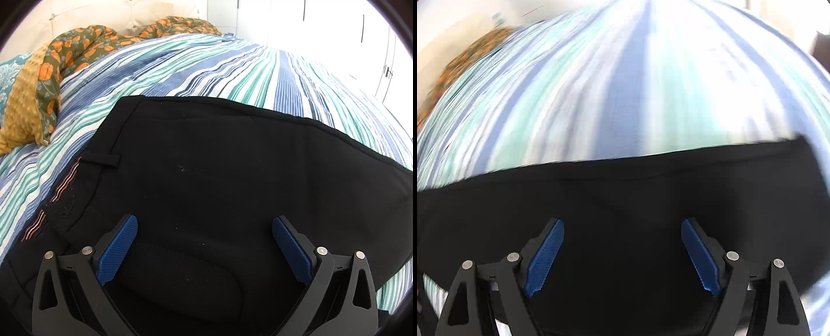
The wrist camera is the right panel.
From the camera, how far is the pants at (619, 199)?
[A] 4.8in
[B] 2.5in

[A] 4.8in

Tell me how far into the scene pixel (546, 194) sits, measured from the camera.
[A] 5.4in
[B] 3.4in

[A] 5.4in

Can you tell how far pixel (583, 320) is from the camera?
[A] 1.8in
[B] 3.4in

[B] 3.4in

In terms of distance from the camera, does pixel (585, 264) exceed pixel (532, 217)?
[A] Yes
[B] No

[B] No

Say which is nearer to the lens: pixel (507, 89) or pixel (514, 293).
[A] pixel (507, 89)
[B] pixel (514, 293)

[B] pixel (514, 293)

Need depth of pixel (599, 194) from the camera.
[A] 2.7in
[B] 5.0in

[B] 5.0in

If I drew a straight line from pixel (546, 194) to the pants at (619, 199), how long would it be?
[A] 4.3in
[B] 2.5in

[B] 2.5in

